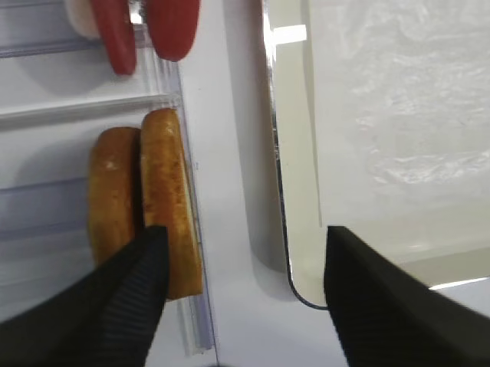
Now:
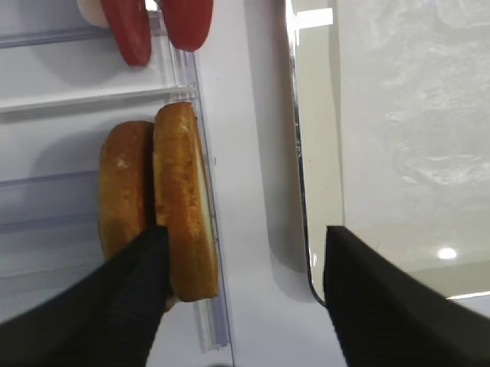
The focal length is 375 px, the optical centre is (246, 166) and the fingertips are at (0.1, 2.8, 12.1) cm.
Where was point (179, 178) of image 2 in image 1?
[166, 177]
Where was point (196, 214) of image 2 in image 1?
[183, 211]
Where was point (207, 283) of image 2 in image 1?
[192, 279]
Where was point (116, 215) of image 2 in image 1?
[106, 215]
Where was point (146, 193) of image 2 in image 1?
[133, 194]
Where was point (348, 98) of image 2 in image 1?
[322, 105]
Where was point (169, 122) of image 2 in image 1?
[155, 127]
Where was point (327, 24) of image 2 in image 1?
[301, 40]
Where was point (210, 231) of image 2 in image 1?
[193, 231]
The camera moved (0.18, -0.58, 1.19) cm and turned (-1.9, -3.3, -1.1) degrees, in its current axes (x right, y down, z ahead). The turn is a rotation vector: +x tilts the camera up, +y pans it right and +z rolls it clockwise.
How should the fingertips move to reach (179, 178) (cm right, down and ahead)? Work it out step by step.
Same point in image 1: (166, 177)
Lens distortion: small
With the camera's turn undone = (166, 177) rotated by (1.9, 3.3, 1.1) degrees = (188, 163)
Parallax in y = 163 − 178 = -15 px
Pixels from centre = 163 − 166 = -3 px
Depth = (focal length × move down − pixels from centre × move ahead) ÷ parallax = (375 × (-0.58) − (-3) × 1.19) ÷ (-15) = (-217.5 − (-3.57)) ÷ (-15) = -213.93 ÷ (-15) = 14.3 cm
Right of the camera = (x − centre x) × depth ÷ focal length = (179 − 246) × 14.3 ÷ 375 = -2.6 cm
Down from the camera = (y − centre y) × depth ÷ focal length = (178 − 166) × 14.3 ÷ 375 = 0.5 cm
From the fingertips = (right, down, depth) − fingertips = (-2.6, 0.5, 14.3) − (0.1, 2.8, 12.1) = (-2.7, -2.3, 2.2) cm
Between the fingers? no
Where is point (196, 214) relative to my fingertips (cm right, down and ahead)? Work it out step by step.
Same point in image 1: (183, 211)
Lens distortion: small
With the camera's turn undone = (183, 211) rotated by (1.9, 3.3, 1.1) degrees = (204, 197)
Parallax in y = 197 − 214 = -17 px
Pixels from centre = 197 − 166 = 31 px
Depth = (focal length × move down − pixels from centre × move ahead) ÷ parallax = (375 × (-0.58) − 31 × 1.19) ÷ (-17) = (-217.5 − 36.89) ÷ (-17) = -254.39 ÷ (-17) = 15.0 cm
Right of the camera = (x − centre x) × depth ÷ focal length = (196 − 246) × 15.0 ÷ 375 = -2.0 cm
Down from the camera = (y − centre y) × depth ÷ focal length = (214 − 166) × 15.0 ÷ 375 = 1.9 cm
From the fingertips = (right, down, depth) − fingertips = (-2.0, 1.9, 15.0) − (0.1, 2.8, 12.1) = (-2.1, -0.9, 2.9) cm
Between the fingers? no
